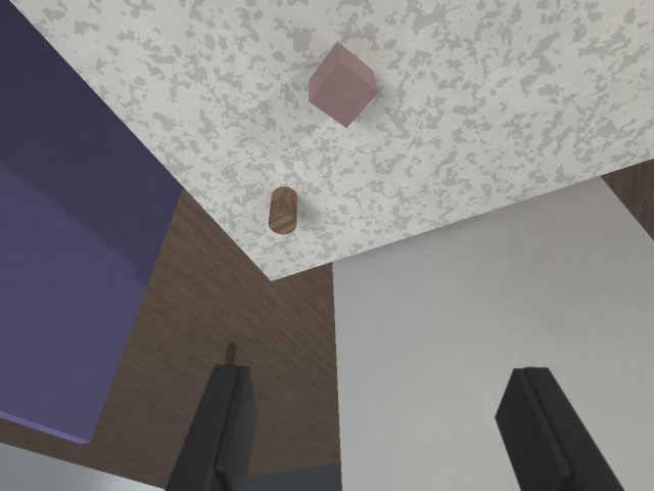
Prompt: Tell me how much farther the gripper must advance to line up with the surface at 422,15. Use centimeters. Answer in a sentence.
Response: Along where the gripper points, the separation between its tips and the surface at 422,15 is 32.5 cm.

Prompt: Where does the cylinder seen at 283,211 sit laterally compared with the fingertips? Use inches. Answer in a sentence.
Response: The lateral shift required before the jaws line up with the cylinder seen at 283,211 is 2.7 in to the left.

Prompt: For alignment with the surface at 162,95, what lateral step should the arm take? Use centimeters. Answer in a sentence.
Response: The lateral offset of the surface at 162,95 from the gripper fingertips is 17.9 cm to the left.

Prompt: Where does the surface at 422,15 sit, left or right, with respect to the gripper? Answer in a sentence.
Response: To reach the surface at 422,15, the hand has to go right.

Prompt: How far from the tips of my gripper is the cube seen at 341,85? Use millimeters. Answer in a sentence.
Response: From the end effector fingertips to the cube seen at 341,85 it is 289 mm.

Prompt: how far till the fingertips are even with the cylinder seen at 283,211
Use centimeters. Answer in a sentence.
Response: Moving straight along its axis, the tool tip reaches the level of the cylinder seen at 283,211 after 31.5 cm.

